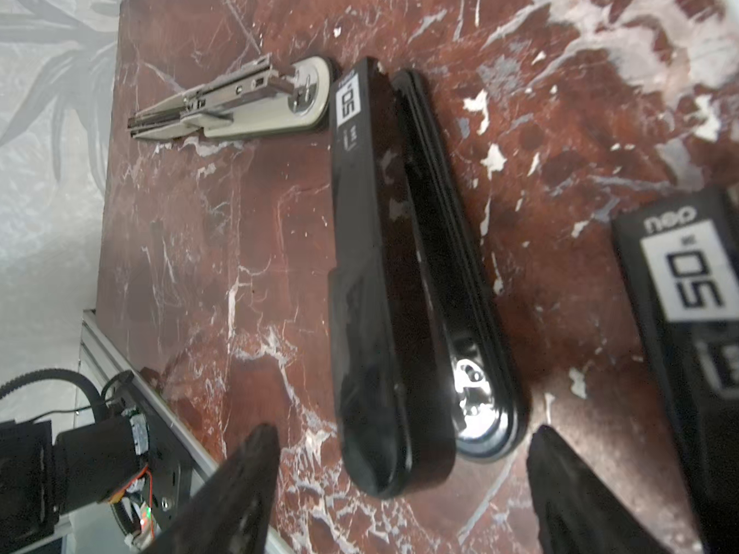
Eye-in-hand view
So is the opened silver stapler at (238,98) closer to the fingertips, or the black stapler at (393,269)? Answer: the black stapler
